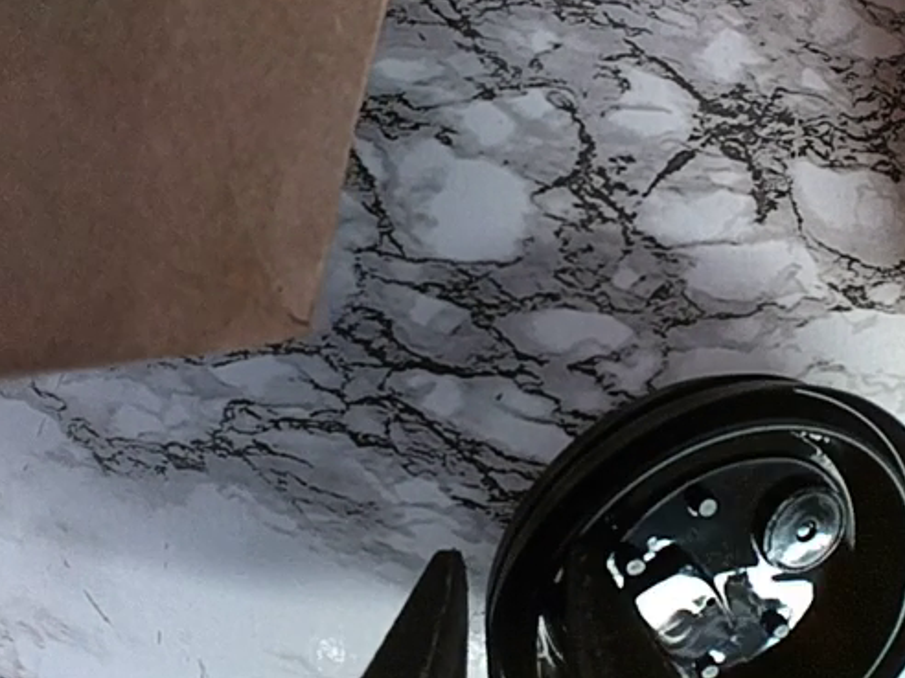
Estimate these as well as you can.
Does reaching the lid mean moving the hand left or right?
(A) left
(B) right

(B) right

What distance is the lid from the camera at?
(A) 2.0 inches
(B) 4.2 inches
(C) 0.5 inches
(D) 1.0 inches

(B) 4.2 inches

